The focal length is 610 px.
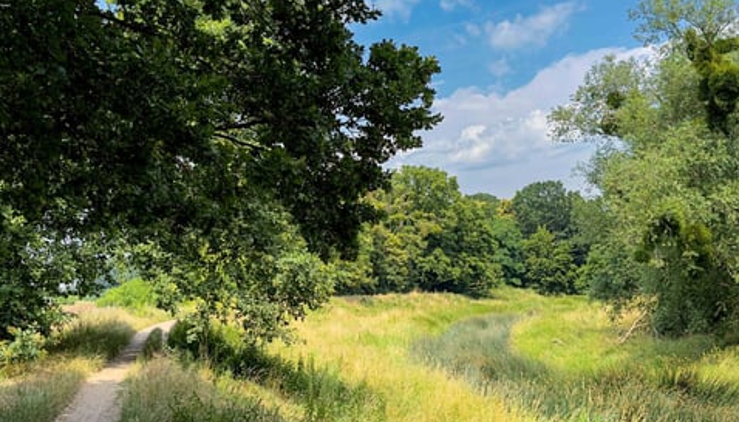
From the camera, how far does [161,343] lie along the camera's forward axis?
20180 millimetres

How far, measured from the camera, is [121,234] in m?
11.0

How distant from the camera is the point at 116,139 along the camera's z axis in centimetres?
482

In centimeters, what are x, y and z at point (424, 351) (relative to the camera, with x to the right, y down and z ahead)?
(221, 585, 2575)

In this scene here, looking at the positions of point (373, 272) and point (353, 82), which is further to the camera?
point (373, 272)

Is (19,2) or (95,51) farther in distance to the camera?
(95,51)

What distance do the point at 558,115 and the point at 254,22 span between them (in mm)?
31138

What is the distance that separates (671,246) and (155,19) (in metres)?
20.4

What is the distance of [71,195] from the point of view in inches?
226

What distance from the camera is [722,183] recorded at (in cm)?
2220

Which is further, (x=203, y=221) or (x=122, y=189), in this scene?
(x=203, y=221)

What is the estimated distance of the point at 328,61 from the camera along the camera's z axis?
20.3 feet

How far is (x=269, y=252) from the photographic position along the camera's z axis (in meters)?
12.6

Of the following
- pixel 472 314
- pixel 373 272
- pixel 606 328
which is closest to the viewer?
pixel 606 328

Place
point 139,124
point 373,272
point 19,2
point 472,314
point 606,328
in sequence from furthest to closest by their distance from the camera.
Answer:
point 373,272 > point 472,314 > point 606,328 > point 139,124 > point 19,2

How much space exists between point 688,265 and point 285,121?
63.5ft

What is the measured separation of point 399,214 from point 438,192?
7546 millimetres

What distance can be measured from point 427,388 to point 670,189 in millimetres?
12324

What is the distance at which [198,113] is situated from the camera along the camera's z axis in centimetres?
511

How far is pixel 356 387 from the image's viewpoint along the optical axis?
51.4 ft

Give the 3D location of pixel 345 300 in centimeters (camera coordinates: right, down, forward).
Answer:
(-210, 731, 5004)

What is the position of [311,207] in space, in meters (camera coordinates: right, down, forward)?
(-0.62, -0.03, 6.29)

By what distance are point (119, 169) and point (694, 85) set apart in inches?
1004
